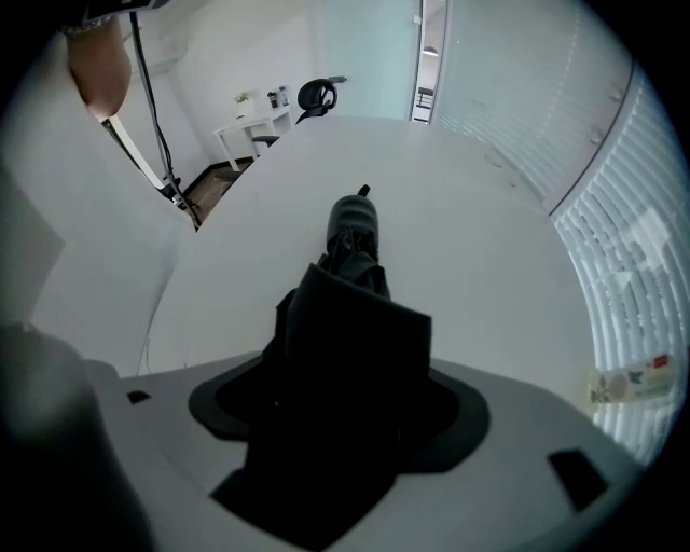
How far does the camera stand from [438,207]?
0.173 m

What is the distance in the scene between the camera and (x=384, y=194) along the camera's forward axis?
0.602 feet

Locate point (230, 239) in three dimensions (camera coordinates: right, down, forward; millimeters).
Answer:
(-131, -40, 163)

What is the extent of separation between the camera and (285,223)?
0.166 meters

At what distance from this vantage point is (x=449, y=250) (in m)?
0.144

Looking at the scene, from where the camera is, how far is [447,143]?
11.08 inches

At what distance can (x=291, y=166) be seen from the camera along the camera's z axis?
0.743 feet

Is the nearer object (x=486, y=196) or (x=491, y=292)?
(x=491, y=292)

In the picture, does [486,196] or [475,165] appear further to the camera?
[475,165]

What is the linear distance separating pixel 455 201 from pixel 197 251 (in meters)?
0.335

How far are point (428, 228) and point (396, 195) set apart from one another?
5.9 centimetres

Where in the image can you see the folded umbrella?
(353, 233)

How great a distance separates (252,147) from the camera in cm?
139.4

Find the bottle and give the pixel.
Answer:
(633, 383)

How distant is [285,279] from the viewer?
13.6cm

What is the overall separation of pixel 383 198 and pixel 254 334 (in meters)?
0.192

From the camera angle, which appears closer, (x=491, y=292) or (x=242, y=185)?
(x=491, y=292)

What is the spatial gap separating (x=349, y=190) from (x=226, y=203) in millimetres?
179

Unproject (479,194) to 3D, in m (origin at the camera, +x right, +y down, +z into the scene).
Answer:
(0.203, -0.120, 0.189)
